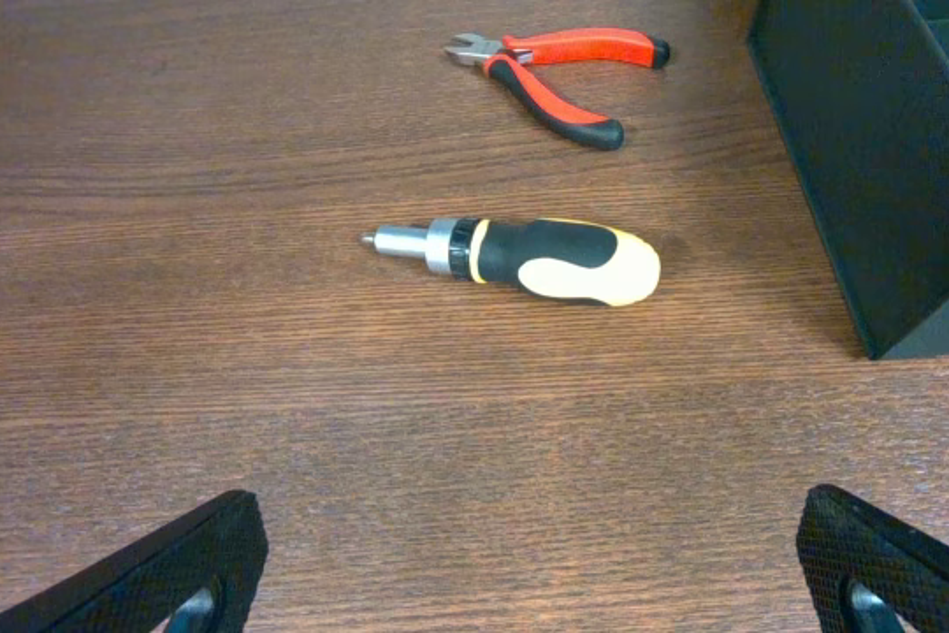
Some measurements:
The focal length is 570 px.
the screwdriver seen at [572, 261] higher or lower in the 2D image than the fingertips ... Higher.
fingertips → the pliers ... 9.9 in.
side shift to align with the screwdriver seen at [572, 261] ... Right by 0.5 in.
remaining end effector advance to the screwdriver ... 4.5 in.
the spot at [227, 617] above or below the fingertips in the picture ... Below.
